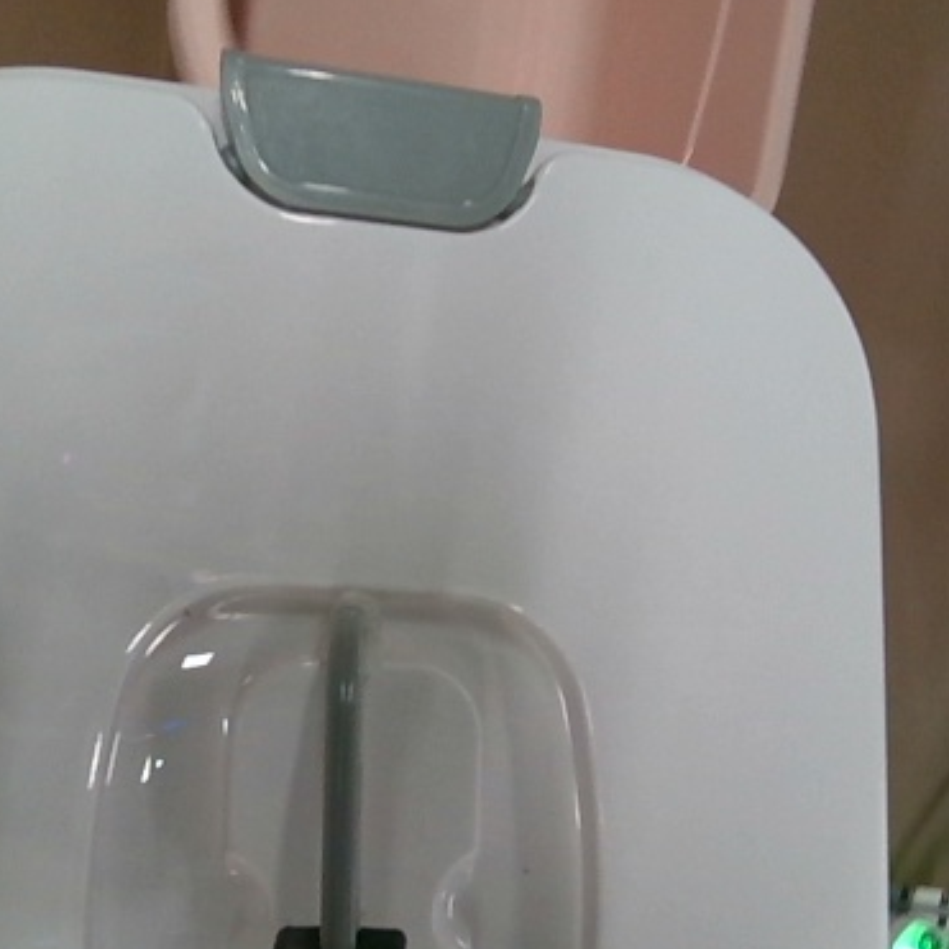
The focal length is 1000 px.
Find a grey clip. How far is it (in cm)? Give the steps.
Pixel: (326, 141)
Opposite edges: (225, 124), (526, 172)
Size in the image = sqrt((526 - 225)**2 + (172 - 124)**2) = 305 px
True size ~ 5.5 cm
Distance from the camera = focal length * true size / size in the image = 1000 * 5.5 / 305 = 18.0 cm
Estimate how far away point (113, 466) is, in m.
0.185
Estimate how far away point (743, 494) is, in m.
0.194
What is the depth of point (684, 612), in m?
0.198
